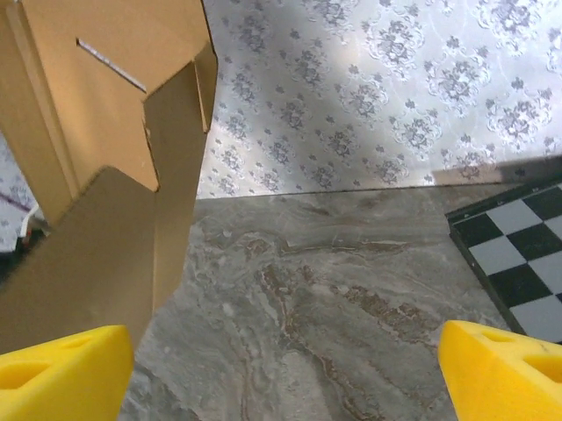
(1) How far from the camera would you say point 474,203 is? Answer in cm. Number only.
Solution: 41.7
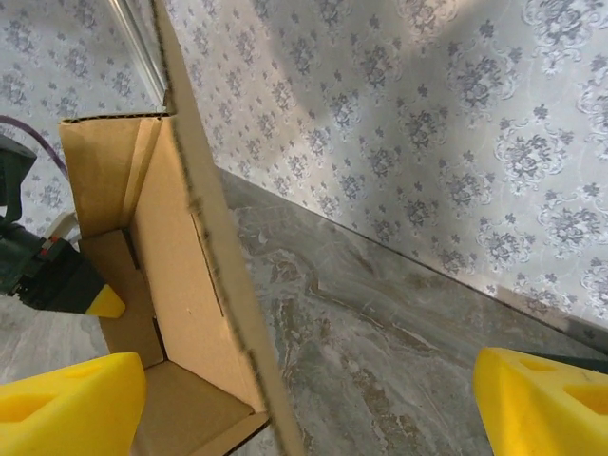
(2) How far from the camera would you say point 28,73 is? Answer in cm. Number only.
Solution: 63.3
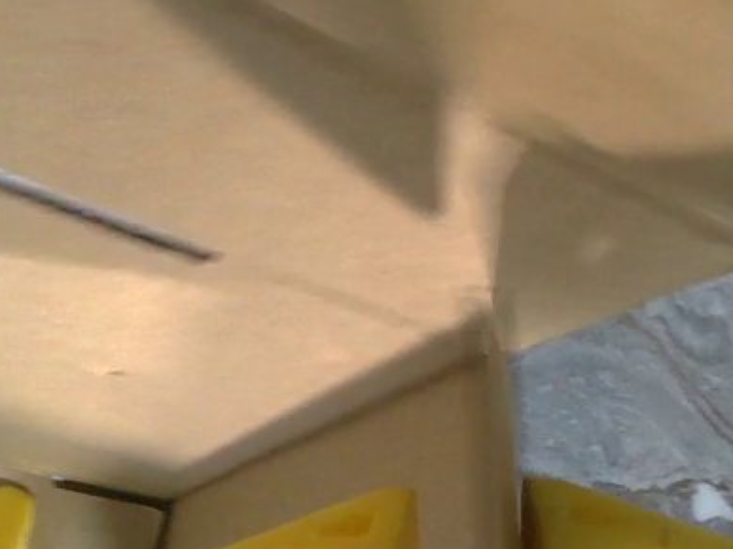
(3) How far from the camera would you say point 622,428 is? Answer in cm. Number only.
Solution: 36.0
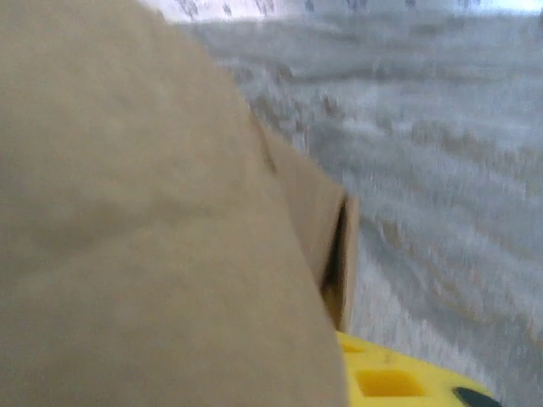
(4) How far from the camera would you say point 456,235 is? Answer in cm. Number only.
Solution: 21.7
